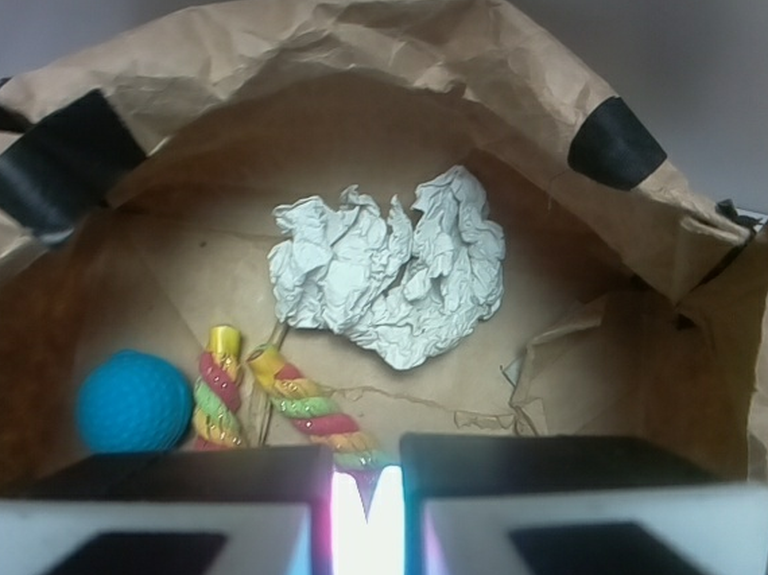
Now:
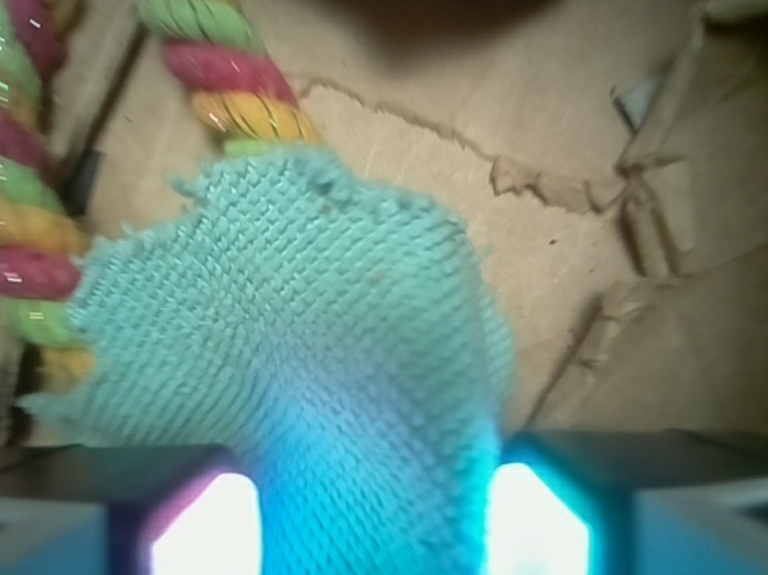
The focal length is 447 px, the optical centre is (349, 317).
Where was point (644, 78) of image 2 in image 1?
[514, 359]
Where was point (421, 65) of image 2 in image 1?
[412, 373]
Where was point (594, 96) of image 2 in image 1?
[493, 373]
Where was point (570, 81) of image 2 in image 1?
[481, 368]
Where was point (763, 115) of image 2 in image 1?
[574, 363]
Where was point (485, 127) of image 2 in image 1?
[447, 397]
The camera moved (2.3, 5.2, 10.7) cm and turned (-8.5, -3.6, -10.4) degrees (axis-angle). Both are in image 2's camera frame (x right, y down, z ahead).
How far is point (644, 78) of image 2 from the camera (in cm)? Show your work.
Match in image 1: (514, 359)
Lens distortion: too large to triangulate
Estimated depth ≈ 8.4 cm
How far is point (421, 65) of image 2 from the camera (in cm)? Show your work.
Match in image 1: (412, 373)
Lens distortion: small
Without the rotation = (412, 373) rotated by (8.5, 3.6, 10.4) degrees = (435, 320)
Parallax in y = 320 - 65 = 255 px
Pixels from centre = 320 - 317 = 3 px
Depth = (focal length * move down - pixels from centre * move ahead) / parallax = (447 * 5.2 - 3 * 10.7) / 255 = (2324.4 - 32.1) / 255 = 2292.3 / 255 = 9.0 cm
